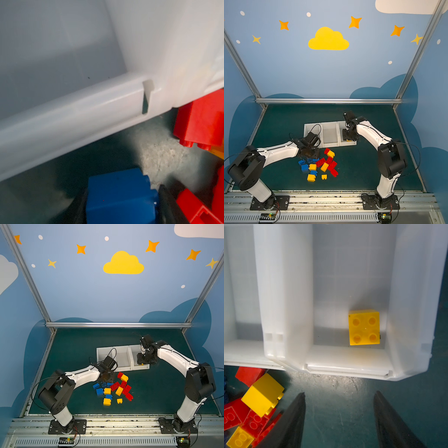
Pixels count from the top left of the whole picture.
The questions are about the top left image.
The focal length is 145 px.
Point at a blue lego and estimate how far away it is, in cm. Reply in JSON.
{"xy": [119, 190], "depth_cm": 8.8}
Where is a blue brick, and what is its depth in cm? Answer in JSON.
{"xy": [119, 204], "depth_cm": 7.9}
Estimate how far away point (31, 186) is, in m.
0.101
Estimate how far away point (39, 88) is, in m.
0.093
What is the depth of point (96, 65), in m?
0.097
